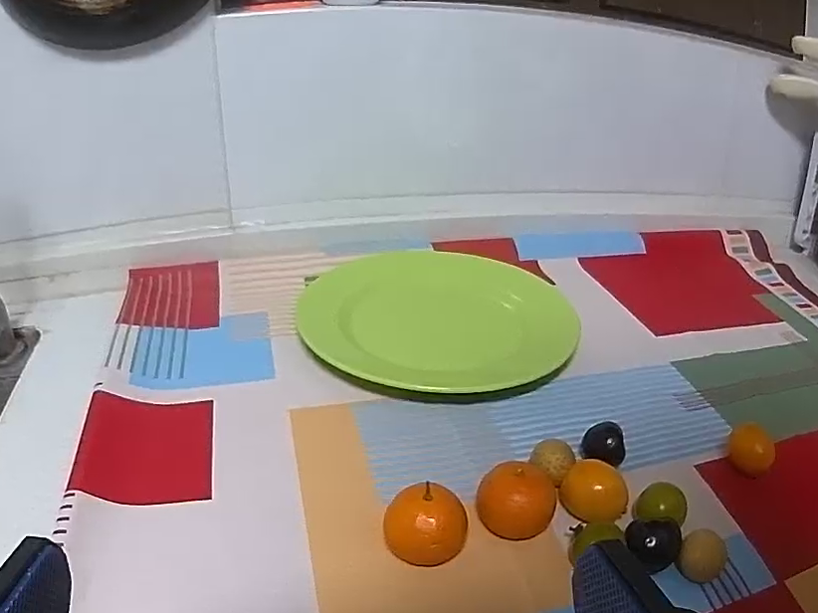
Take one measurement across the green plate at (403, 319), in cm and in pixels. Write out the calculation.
Physical span: about 21.6 cm
Edge pixels: (297, 307), (578, 337)
Apparent span = sqrt((578 - 297)^2 + (337 - 307)^2) = 283 px
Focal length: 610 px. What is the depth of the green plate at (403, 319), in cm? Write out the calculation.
Depth = focal length * physical span / apparent span = 610 * 21.6 / 283 = 46.6 cm
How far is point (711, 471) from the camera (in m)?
0.32
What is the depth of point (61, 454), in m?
0.36
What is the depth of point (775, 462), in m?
0.32
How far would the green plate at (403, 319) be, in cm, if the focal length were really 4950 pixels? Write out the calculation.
Depth = focal length * physical span / apparent span = 4950 * 21.6 / 283 = 377.8 cm
